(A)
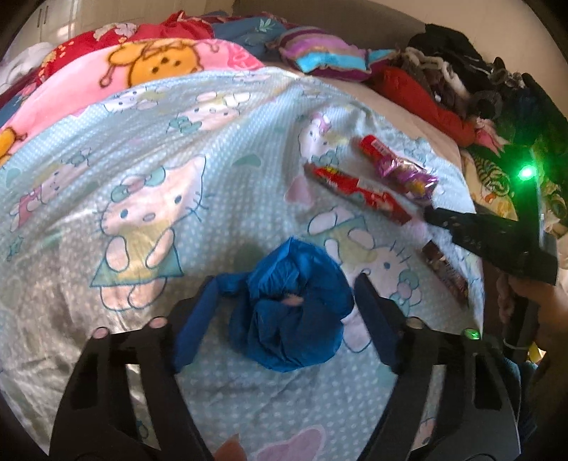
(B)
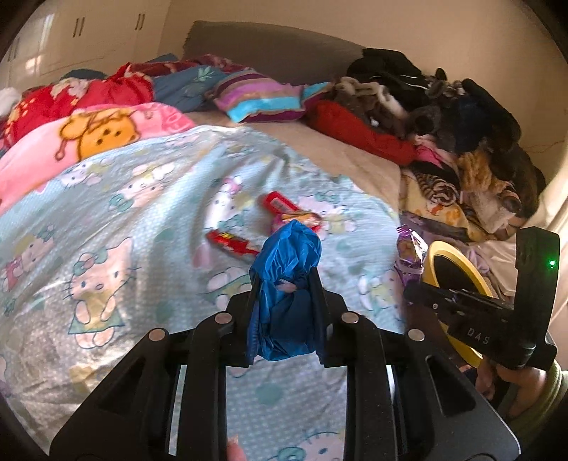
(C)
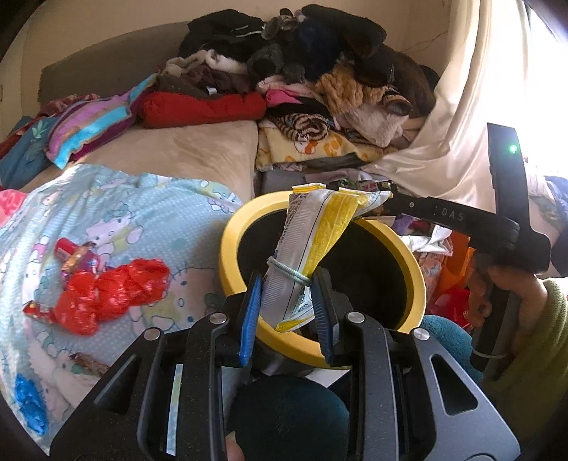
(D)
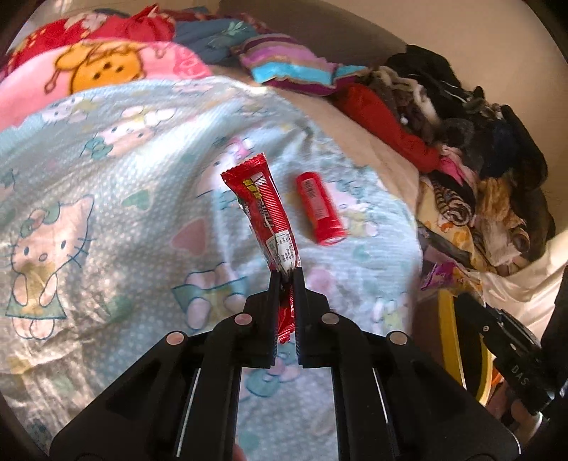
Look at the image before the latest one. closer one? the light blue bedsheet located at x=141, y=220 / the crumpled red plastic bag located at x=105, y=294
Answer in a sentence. Between the crumpled red plastic bag located at x=105, y=294 and the light blue bedsheet located at x=141, y=220, the nearer to the camera turns out to be the crumpled red plastic bag.
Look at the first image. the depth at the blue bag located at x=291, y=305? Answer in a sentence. The distance from the camera to the blue bag located at x=291, y=305 comes out to 10.7 centimetres.
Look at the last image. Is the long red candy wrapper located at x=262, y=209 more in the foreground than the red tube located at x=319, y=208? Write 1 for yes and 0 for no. 1
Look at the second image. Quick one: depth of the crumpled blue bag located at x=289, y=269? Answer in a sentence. The crumpled blue bag located at x=289, y=269 is at a depth of 11.1 centimetres.
